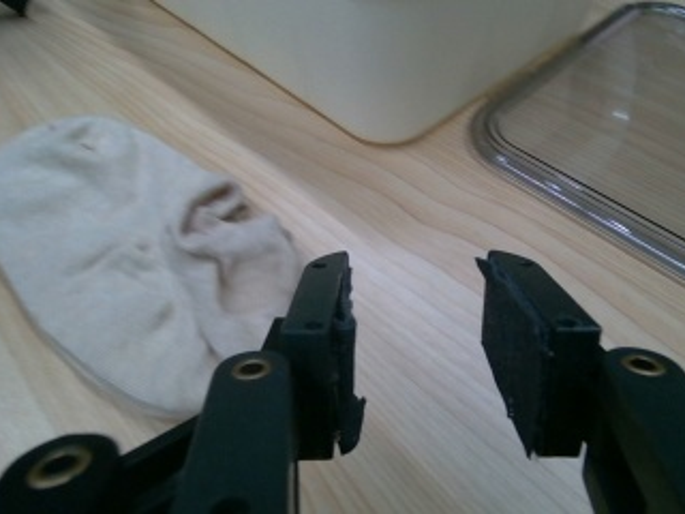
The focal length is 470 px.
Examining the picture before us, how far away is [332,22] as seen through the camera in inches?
7.13

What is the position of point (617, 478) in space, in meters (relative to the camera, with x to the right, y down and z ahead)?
(0.039, 0.031, 0.063)

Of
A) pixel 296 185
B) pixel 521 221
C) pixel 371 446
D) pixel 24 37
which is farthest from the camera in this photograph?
pixel 24 37

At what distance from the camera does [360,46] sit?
181 mm

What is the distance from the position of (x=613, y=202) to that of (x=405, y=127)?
9.7cm

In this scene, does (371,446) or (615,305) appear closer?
(371,446)

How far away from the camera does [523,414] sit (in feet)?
0.257

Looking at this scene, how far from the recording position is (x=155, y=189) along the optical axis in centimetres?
21.7

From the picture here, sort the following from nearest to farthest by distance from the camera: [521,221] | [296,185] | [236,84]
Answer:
[521,221]
[296,185]
[236,84]

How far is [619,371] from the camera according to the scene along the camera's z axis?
0.209 ft

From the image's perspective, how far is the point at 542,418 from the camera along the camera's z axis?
0.072m

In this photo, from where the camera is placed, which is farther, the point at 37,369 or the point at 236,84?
the point at 236,84

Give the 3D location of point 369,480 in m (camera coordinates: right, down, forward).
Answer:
(0.008, 0.066, 0.136)

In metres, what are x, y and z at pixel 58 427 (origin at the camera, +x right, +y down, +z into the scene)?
(-0.089, 0.054, 0.154)

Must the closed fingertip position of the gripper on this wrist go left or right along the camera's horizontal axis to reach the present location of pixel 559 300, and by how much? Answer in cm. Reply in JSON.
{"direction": "right", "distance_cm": 1.9}

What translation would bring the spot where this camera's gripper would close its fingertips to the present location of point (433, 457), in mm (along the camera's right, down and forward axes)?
(10, 54, 27)

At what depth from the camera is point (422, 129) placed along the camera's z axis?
0.714 ft

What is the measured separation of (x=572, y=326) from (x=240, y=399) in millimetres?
50

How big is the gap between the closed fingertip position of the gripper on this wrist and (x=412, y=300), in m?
0.062

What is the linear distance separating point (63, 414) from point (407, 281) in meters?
0.124

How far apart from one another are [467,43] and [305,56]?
73mm

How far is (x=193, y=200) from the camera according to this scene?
0.208m

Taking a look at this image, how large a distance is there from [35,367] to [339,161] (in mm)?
143

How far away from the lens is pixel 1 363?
16.9 centimetres

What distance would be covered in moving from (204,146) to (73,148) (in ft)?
0.209

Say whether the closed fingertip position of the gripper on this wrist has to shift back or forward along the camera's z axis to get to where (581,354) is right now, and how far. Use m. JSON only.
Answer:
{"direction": "back", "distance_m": 0.043}

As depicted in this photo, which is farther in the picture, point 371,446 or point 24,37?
point 24,37
